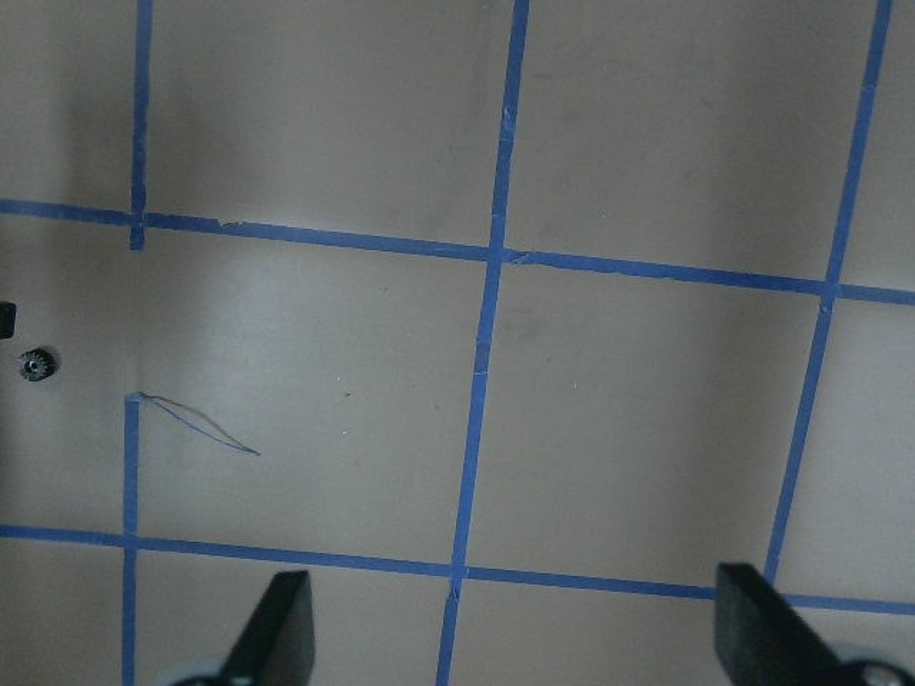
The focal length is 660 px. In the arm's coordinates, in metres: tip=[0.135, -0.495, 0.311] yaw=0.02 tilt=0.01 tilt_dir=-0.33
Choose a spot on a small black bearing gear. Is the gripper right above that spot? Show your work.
Small black bearing gear: at (36, 363)
Going straight down, the gripper lands at: (473, 373)
Error right in the image ~ -0.305 m
Error up in the image ~ 0.014 m
Image right, in the arm's axes = (cos(yaw), sin(yaw)) = (cos(0.02), sin(0.02)) = (1.000, 0.020)
Image up, in the arm's axes = (-sin(yaw), cos(yaw)) = (-0.020, 1.000)
Move = error right * image right + error up * image up = -0.305 * (1.000, 0.020) + 0.014 * (-0.020, 1.000) = (-0.305, 0.008) m
Goal = tip + move = (0.135, -0.495) + (-0.305, 0.008) = (-0.170, -0.487) m
Distance to move = sqrt((-0.305)**2 + 0.008**2) = 0.305 m
Lined up (within 0.02 m)? 0.305 >= 0.02, so no
